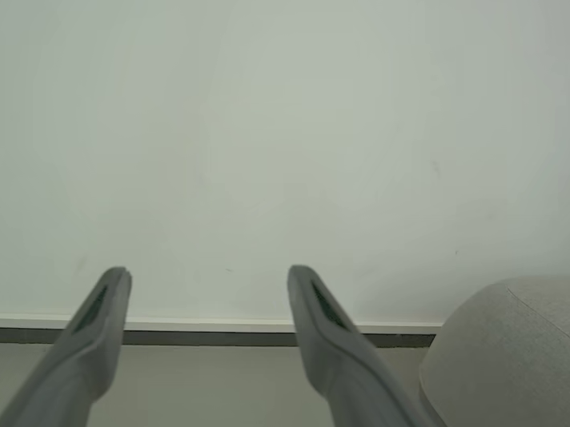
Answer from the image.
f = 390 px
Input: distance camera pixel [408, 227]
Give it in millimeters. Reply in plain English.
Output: Pixel [408, 227] appears at a camera distance of 825 millimeters.
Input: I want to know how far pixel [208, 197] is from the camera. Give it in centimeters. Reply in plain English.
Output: In camera coordinates, pixel [208, 197] has a depth of 67.2 centimeters.
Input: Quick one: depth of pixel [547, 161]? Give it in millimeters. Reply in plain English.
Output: In camera coordinates, pixel [547, 161] has a depth of 857 millimeters.
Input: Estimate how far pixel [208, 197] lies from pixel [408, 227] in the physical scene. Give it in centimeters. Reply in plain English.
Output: The real-world distance between pixel [408, 227] and pixel [208, 197] is approximately 40.2 centimeters.
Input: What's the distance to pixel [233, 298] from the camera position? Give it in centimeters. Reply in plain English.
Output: Pixel [233, 298] has a depth from the camera of 77.4 centimeters.
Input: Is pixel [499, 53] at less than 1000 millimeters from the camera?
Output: yep
